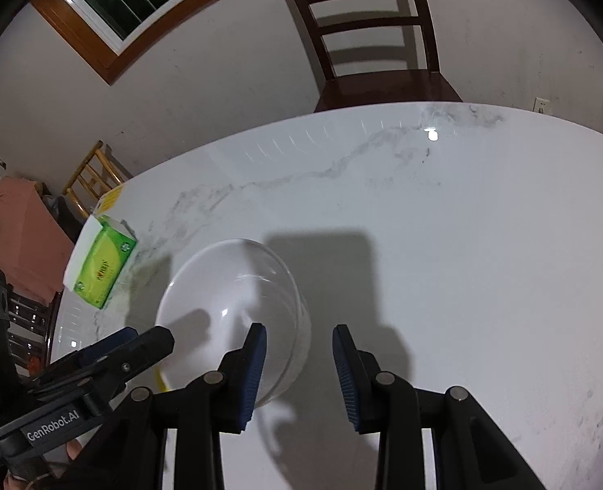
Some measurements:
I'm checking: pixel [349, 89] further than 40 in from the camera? no
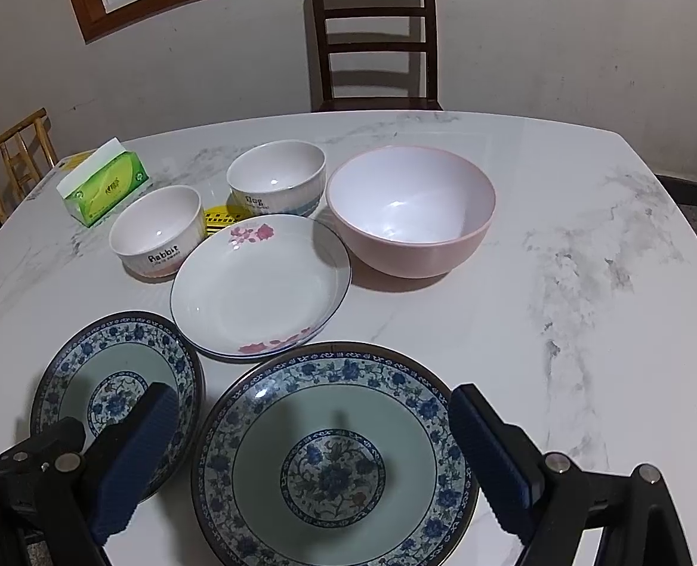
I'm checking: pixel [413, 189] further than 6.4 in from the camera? yes
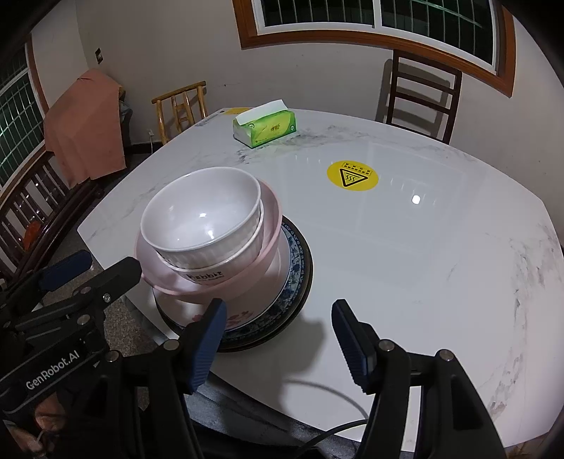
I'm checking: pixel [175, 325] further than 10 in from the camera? no
